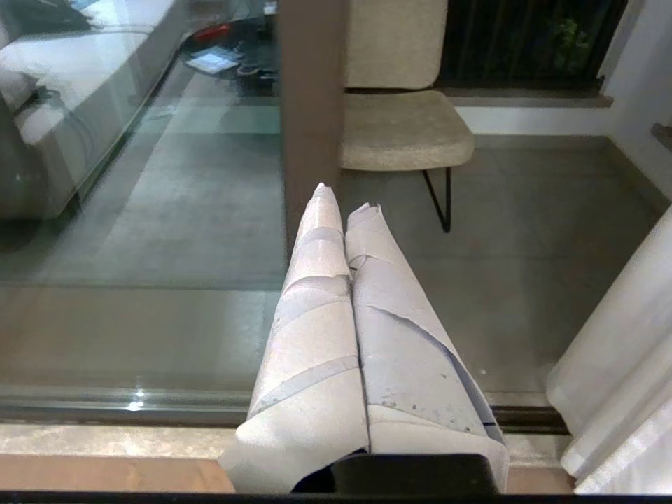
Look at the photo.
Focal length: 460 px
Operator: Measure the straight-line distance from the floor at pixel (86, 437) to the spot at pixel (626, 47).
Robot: 2.491 m
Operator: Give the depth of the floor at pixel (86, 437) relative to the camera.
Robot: 1.093 m
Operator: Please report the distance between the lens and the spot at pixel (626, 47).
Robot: 2.025 m
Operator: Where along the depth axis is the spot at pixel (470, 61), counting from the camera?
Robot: 2.138 m
